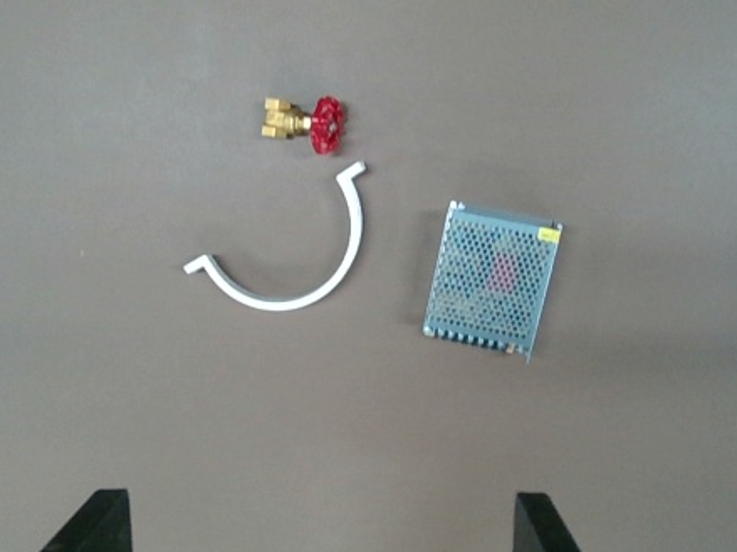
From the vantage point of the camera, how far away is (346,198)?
62.5cm

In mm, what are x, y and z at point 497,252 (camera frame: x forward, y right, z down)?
(581, 115, -21)

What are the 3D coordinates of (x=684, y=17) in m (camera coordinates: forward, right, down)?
(0.571, 0.277, -0.227)

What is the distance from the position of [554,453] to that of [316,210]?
1.103 ft

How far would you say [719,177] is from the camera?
0.59 meters

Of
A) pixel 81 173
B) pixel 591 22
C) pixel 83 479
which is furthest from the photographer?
pixel 83 479

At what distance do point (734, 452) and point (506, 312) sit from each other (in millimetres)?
271

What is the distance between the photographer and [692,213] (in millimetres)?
596

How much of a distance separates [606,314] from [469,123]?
0.731ft

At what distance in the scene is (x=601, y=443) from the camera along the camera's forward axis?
63.8 centimetres

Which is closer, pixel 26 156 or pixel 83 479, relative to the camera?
pixel 26 156

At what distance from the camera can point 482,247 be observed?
0.58 m

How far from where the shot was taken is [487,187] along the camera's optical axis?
610mm

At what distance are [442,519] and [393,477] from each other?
0.219ft

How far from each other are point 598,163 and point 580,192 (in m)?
0.03

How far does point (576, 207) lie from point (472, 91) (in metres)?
0.14

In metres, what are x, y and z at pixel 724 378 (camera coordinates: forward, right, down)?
(0.618, 0.339, 0.098)

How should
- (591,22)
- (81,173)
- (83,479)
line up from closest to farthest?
(591,22), (81,173), (83,479)

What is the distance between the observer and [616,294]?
614mm

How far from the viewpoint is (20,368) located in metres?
0.68

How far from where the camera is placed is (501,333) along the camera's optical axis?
594mm

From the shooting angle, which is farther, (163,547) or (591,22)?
(163,547)

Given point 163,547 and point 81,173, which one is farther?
point 163,547
